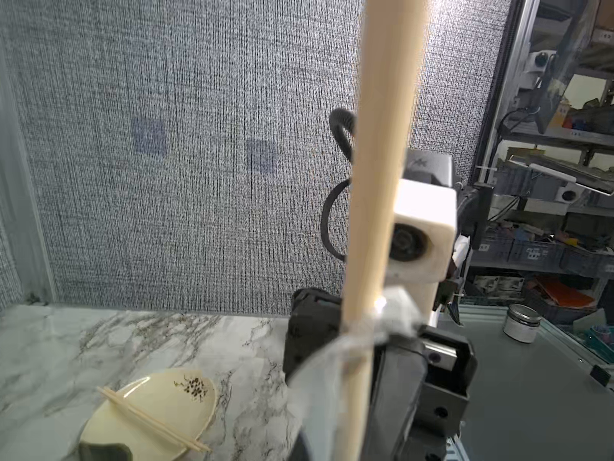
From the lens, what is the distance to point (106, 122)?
22.74 inches

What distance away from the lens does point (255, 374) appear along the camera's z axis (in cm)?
43.4

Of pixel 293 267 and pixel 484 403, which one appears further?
pixel 293 267

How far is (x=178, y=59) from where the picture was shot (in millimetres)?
540

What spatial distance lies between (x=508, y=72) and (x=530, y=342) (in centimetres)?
57.0

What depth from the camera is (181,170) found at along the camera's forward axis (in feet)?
1.965

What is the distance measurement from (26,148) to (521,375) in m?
1.082

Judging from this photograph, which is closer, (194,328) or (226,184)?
(194,328)

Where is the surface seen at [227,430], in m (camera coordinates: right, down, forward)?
(-0.103, 0.246, 0.346)

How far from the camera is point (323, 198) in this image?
609 mm

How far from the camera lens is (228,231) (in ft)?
2.086

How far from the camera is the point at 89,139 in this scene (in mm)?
587

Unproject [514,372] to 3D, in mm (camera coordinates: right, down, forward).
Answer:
(408, 262, 462)

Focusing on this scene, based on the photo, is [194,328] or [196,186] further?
[196,186]

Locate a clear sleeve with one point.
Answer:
(327, 359)

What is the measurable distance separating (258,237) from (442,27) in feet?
1.896

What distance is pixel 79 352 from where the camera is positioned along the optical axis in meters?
0.460

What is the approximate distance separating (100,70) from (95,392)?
539 millimetres
